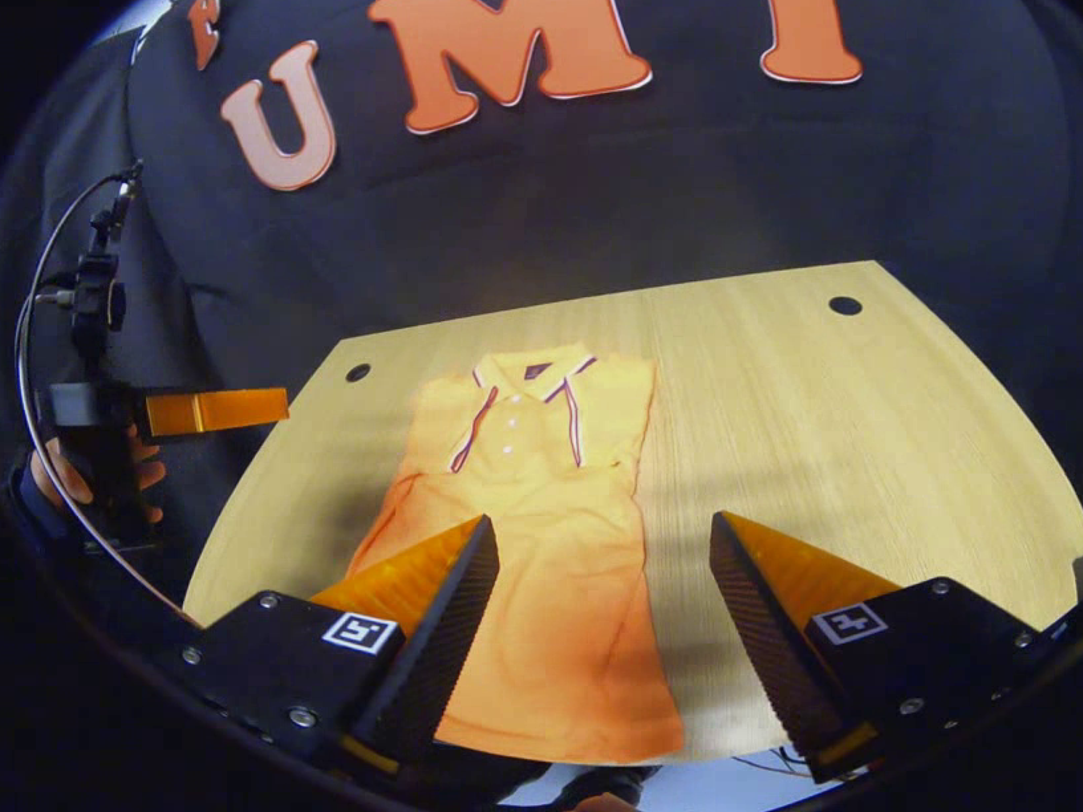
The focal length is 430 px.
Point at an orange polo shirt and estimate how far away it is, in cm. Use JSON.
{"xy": [531, 423], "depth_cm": 49.6}
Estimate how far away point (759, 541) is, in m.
0.115
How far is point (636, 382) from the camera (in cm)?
52.4
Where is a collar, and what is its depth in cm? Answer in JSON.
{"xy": [555, 364], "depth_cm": 58.5}
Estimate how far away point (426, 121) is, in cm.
50.4
